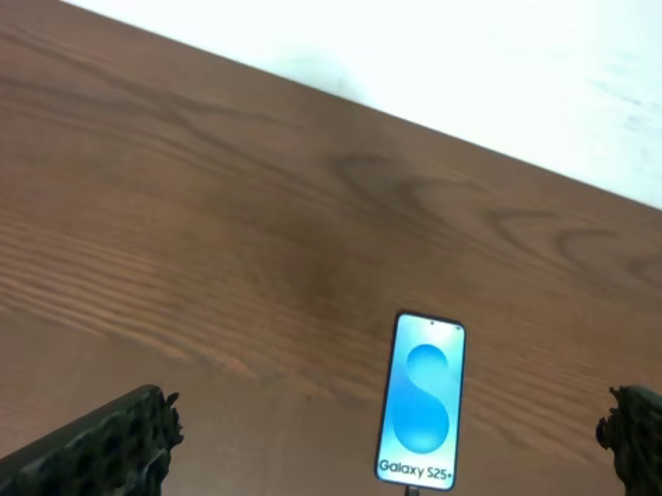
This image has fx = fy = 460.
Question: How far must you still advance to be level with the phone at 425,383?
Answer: ~0.272 metres

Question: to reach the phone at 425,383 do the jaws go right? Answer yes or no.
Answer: Yes

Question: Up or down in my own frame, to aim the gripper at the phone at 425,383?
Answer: Down

